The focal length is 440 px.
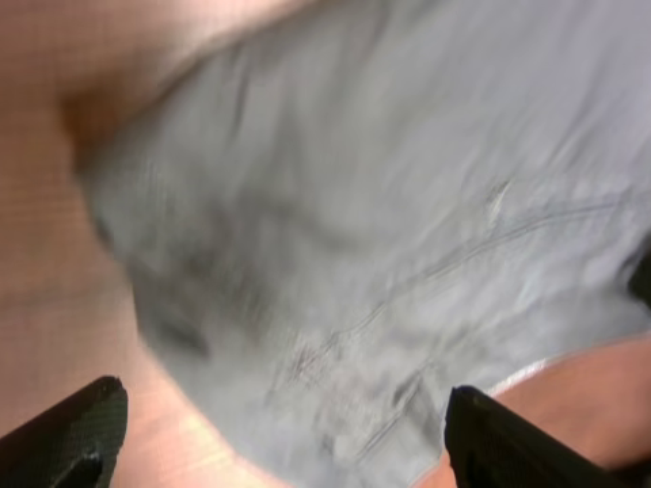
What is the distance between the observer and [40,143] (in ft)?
0.523

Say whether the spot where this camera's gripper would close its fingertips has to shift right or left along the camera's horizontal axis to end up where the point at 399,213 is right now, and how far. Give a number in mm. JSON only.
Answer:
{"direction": "right", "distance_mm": 46}

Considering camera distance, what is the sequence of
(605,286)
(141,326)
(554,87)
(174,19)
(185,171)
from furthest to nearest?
(605,286)
(554,87)
(141,326)
(185,171)
(174,19)

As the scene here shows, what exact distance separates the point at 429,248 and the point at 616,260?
0.135 m

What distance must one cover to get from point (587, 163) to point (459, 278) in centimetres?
9.4

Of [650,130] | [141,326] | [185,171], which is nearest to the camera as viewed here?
[185,171]

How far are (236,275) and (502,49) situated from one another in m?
0.163

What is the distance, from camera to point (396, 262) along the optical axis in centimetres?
24.2

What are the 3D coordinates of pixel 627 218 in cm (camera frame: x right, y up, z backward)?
(18.2, 1.5, -28.1)

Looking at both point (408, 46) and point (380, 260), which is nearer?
point (408, 46)

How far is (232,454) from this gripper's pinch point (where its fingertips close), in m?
0.205

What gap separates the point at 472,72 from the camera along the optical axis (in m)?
0.210

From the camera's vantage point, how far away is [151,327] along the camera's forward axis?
20.9cm

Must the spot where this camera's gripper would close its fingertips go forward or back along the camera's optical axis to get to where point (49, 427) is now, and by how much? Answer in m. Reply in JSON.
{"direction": "back", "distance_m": 0.030}

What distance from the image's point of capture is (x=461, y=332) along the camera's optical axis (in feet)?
0.920

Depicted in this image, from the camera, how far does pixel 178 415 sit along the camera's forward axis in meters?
0.240

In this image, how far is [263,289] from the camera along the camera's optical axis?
8.73 inches

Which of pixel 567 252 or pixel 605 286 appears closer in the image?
pixel 567 252

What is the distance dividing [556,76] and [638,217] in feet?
0.382

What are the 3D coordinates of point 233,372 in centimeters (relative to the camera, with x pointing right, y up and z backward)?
(-5.0, -7.0, -23.7)

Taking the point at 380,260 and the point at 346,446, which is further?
the point at 346,446

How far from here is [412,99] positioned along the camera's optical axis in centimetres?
20.5

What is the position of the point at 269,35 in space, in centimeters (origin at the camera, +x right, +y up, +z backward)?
(-2.2, 8.2, -17.3)

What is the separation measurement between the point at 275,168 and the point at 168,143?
4.7 cm

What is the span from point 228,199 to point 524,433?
153mm

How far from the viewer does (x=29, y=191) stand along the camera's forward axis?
165mm

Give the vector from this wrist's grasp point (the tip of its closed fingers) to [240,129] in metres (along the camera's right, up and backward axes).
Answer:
(-0.027, 0.082, -0.089)
